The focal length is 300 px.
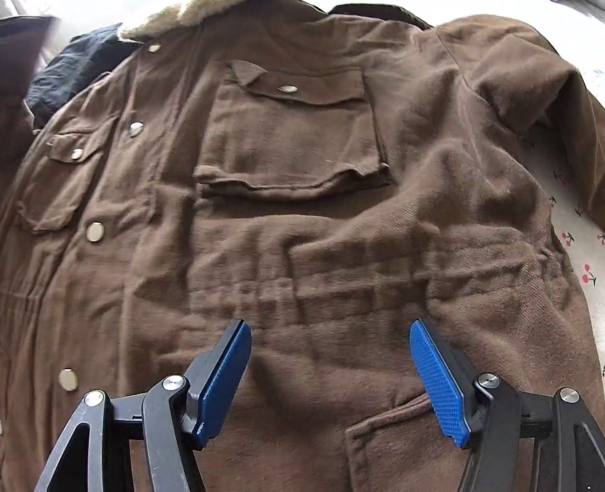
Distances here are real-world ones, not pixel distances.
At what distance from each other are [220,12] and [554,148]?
34.5 cm

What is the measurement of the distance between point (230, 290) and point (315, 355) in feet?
0.18

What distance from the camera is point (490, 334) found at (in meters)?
0.11

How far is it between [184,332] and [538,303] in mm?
177

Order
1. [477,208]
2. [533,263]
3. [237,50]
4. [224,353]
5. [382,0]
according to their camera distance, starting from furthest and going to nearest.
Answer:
[382,0]
[237,50]
[477,208]
[533,263]
[224,353]

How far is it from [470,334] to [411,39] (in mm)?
267

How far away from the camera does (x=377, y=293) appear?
13.0 centimetres

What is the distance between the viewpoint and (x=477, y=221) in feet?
0.46

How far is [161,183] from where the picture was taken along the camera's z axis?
0.19m

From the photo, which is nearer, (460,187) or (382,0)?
(460,187)

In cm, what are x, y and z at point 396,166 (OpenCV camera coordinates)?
(5.6, -4.8, 16.8)

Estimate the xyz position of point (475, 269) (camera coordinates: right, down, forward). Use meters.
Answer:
(0.082, 0.012, 0.124)

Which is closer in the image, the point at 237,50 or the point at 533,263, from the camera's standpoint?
the point at 533,263

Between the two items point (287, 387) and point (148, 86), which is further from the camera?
point (148, 86)

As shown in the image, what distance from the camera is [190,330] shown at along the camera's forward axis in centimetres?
14.2

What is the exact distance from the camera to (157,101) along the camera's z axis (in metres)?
0.23

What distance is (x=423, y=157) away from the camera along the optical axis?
16.6cm

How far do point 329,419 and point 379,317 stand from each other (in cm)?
5.1

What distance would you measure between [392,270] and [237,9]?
297 millimetres

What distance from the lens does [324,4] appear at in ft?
1.27

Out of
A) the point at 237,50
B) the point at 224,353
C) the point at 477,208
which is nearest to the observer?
the point at 224,353

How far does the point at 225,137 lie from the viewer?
0.19 meters

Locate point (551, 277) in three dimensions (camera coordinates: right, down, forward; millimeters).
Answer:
(128, 17, 114)
